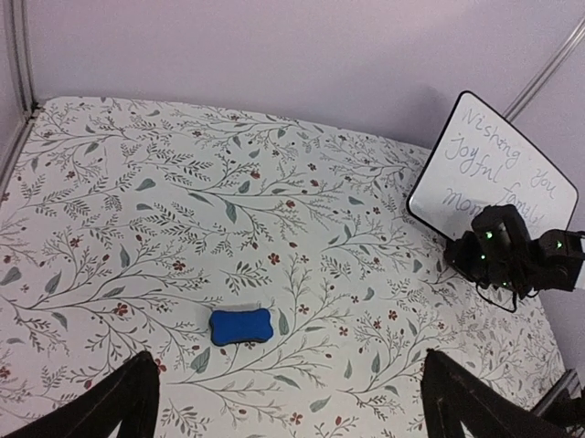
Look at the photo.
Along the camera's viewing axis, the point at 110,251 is 13.2 inches out.
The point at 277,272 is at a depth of 16.1 inches.
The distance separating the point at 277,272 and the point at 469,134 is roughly 17.1 inches.
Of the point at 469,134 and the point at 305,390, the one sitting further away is the point at 469,134.
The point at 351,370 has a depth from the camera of 14.1 inches.
